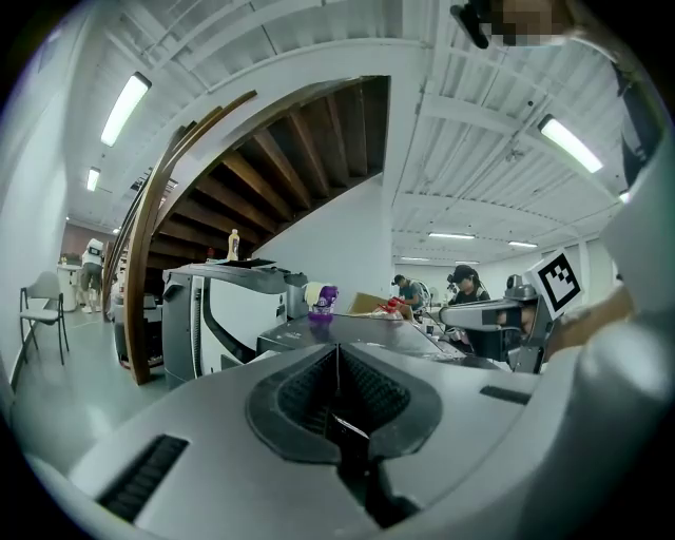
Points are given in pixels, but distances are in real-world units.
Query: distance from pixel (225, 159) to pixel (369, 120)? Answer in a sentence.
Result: Pixel (369, 120) lies at a distance from pixel (225, 159) of about 1255 mm.
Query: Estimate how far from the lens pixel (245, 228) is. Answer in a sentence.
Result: The range from the camera to pixel (245, 228) is 1698 mm.
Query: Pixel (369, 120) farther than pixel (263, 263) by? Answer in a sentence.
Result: The distance from the camera to pixel (369, 120) minus the distance to pixel (263, 263) comes out to 326 mm.
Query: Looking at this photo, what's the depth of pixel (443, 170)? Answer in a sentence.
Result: Pixel (443, 170) lies at roughly 1670 mm from the camera.
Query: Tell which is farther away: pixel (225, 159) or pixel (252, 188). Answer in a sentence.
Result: From the camera's viewpoint, the farther of pixel (225, 159) and pixel (252, 188) is pixel (252, 188).
